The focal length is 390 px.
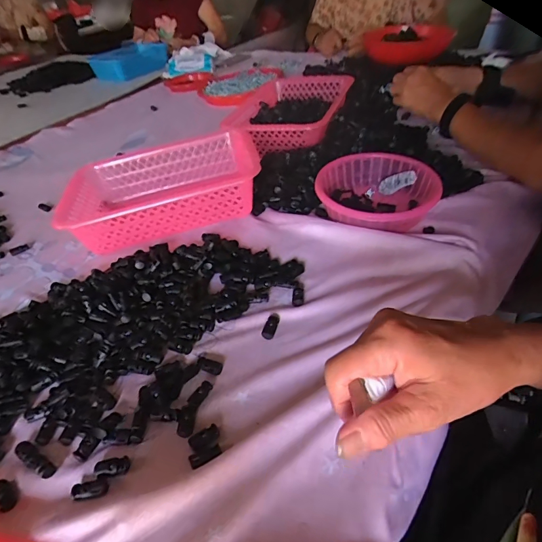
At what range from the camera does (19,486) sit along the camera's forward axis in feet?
1.091

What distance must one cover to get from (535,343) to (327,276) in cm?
25.3

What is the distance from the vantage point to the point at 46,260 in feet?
1.963

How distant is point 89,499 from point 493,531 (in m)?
0.330

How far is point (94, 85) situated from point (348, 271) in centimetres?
131.6

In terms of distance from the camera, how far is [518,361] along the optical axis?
24.8 centimetres

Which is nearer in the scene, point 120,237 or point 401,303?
point 401,303

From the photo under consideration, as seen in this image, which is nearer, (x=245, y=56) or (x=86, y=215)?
(x=86, y=215)

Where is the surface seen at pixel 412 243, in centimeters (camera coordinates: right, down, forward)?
(17.7, -3.4, 48.6)

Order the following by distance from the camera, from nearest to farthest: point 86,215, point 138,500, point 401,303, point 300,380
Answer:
point 138,500
point 300,380
point 401,303
point 86,215

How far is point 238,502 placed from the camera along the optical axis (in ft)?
0.983

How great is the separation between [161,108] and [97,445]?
100.8 cm

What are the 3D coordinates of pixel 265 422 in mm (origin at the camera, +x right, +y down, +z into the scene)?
(-5, 140, 357)

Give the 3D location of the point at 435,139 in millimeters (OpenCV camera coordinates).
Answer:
(301, -241, 709)

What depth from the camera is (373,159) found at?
0.595 m

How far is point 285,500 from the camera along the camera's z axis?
29.8 centimetres

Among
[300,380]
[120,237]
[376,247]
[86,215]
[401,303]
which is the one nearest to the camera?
[300,380]

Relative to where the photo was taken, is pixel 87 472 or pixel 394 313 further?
pixel 87 472

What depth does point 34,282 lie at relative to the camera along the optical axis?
0.552 metres

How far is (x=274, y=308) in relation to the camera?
0.457 m

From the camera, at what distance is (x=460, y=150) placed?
2.259 feet

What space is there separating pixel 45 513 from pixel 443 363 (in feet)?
1.066

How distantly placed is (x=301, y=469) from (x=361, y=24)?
1.252 meters
